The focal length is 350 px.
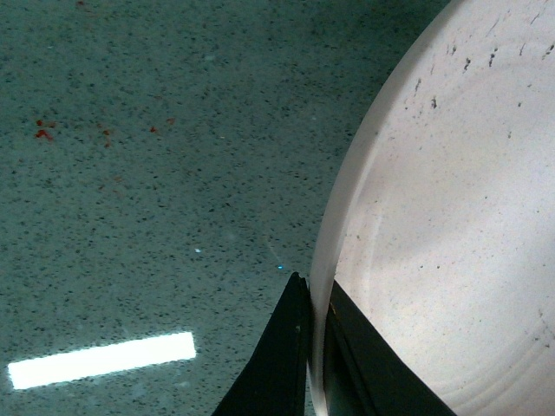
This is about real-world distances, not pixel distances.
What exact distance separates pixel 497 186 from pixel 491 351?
3.03 inches

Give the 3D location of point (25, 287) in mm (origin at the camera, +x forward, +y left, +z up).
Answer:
(223, 164, -48)

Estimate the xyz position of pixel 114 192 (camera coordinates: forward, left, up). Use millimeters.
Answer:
(222, 105, 13)

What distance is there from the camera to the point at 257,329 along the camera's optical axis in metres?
0.24

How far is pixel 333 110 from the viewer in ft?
0.76

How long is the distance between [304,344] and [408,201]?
5.8 cm

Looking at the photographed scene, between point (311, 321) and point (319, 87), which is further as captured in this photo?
point (319, 87)

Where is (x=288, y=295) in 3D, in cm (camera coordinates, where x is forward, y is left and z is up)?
(8.5, -0.3, -2.0)

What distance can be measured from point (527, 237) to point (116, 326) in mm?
238

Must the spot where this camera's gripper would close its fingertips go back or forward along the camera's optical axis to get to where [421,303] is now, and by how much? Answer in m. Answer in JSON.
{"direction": "forward", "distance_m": 0.024}

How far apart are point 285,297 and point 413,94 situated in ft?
0.20

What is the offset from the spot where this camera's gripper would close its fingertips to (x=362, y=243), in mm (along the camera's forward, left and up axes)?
(6, -18, 12)

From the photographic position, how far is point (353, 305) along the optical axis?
8.2 centimetres

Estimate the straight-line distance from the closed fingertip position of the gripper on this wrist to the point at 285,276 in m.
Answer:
0.14

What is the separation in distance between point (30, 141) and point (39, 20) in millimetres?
73

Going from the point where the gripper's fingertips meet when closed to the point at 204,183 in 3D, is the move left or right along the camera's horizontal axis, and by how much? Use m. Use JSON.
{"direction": "left", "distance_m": 0.057}

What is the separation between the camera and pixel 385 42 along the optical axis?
0.23 metres

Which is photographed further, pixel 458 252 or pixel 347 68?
pixel 347 68

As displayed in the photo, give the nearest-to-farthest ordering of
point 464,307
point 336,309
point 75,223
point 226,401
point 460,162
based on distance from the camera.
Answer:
point 226,401 < point 336,309 < point 460,162 < point 464,307 < point 75,223

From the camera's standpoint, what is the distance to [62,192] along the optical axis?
21.9cm

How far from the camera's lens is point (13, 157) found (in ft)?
0.70

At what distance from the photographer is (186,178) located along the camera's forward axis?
0.23 metres

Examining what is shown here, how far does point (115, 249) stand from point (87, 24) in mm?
141

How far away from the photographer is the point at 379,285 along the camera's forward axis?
0.12m

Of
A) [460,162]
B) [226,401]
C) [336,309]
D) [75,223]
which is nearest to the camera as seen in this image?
[226,401]

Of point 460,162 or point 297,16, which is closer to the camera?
point 460,162
